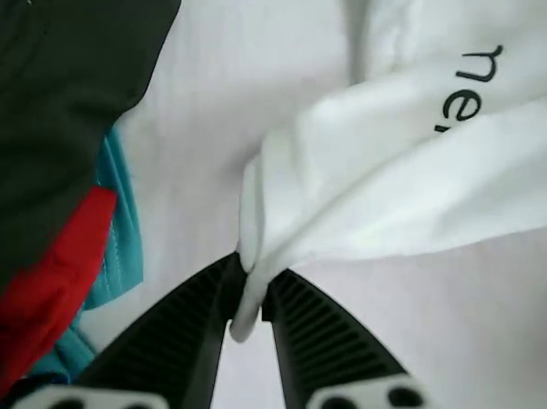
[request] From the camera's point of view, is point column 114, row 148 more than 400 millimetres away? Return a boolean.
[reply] false
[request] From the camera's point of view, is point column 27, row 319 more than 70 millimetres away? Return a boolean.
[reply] true
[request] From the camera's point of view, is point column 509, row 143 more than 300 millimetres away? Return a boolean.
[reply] false
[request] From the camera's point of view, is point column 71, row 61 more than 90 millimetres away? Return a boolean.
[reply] true
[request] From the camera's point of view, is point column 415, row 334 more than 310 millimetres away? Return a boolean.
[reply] false
